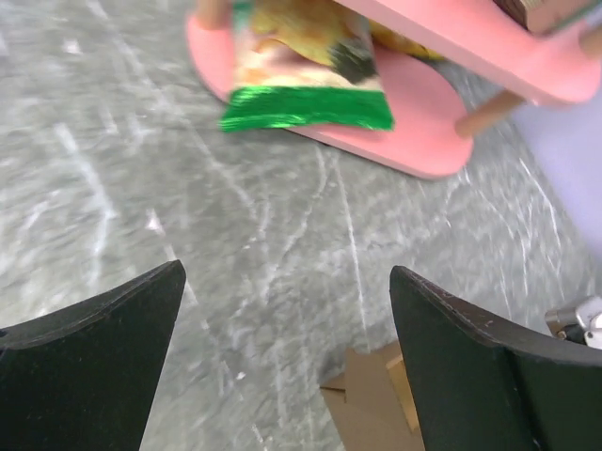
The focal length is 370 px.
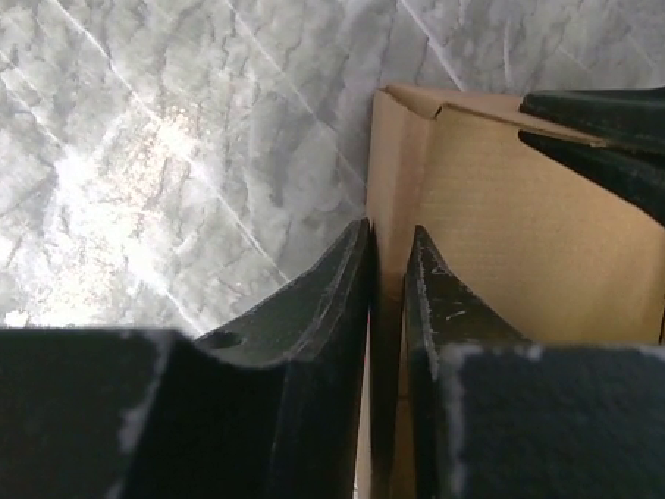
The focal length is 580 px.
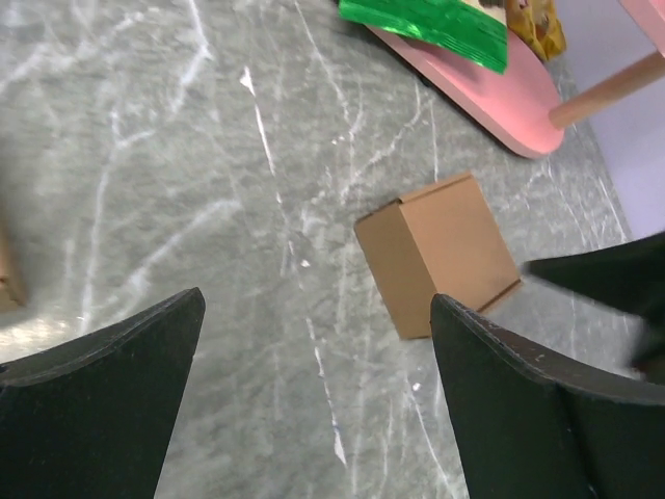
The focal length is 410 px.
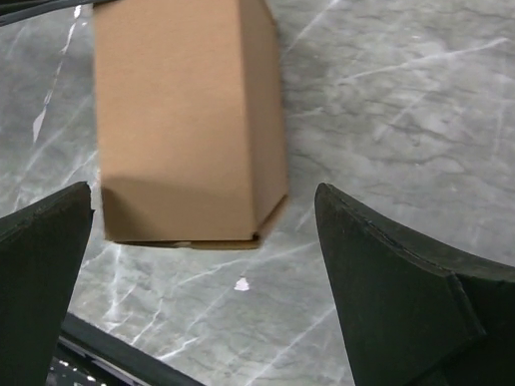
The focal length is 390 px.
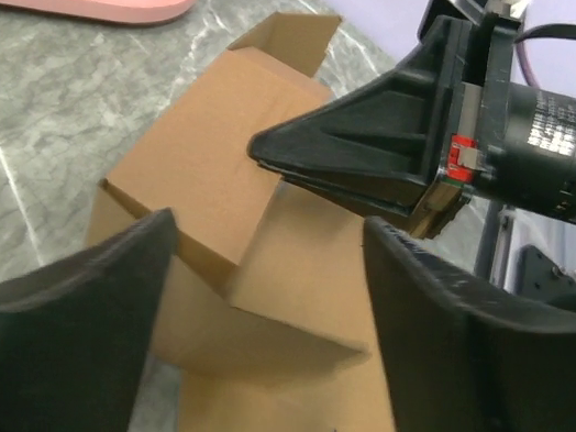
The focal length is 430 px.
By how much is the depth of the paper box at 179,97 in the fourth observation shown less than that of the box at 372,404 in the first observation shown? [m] 0.136 m
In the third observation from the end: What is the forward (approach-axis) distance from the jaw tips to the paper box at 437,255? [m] 0.118 m
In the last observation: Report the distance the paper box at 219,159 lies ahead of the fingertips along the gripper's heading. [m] 0.044 m
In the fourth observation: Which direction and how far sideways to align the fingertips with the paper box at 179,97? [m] 0.009 m to the left
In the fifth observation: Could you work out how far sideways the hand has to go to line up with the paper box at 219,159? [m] 0.023 m to the left
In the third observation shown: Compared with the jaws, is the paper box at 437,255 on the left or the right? right
